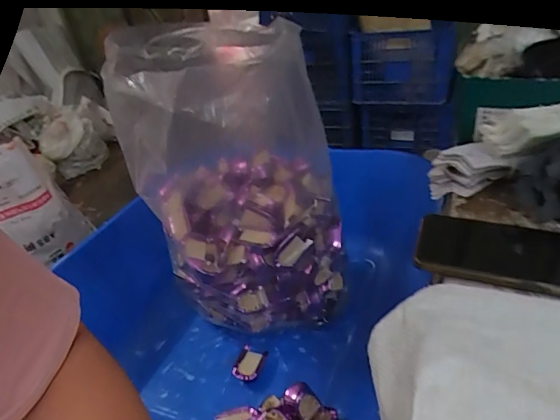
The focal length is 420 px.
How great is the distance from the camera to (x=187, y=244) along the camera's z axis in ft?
1.847

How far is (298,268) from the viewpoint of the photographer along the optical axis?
22.70 inches

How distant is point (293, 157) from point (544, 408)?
44.4 cm

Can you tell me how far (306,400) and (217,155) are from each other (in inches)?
15.26

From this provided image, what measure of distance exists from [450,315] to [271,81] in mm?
294

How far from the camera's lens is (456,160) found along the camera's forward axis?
1.535 feet

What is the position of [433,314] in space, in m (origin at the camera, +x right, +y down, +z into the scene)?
(0.118, 0.080, 0.319)

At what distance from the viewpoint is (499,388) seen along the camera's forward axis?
0.264 metres

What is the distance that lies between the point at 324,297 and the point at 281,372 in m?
0.122

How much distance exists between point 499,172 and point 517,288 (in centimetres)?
18.4

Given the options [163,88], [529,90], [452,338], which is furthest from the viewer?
[529,90]

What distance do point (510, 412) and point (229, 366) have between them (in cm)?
42.7

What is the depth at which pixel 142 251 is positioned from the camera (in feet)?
2.301

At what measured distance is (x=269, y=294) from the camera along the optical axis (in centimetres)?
57.8

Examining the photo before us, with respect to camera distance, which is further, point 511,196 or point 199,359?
point 199,359

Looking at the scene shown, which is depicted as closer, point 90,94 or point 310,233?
point 310,233

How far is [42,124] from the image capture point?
7.629ft

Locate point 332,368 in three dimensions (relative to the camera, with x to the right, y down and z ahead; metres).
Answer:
(0.076, 0.227, 0.596)

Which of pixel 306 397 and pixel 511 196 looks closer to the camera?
pixel 511 196

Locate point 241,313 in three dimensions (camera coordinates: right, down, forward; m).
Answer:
(-0.054, 0.145, 0.580)

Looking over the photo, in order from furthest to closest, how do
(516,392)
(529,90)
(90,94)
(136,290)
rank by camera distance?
(90,94) > (136,290) > (529,90) > (516,392)

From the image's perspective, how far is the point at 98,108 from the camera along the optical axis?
235.7cm

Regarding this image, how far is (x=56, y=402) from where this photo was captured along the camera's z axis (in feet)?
0.825
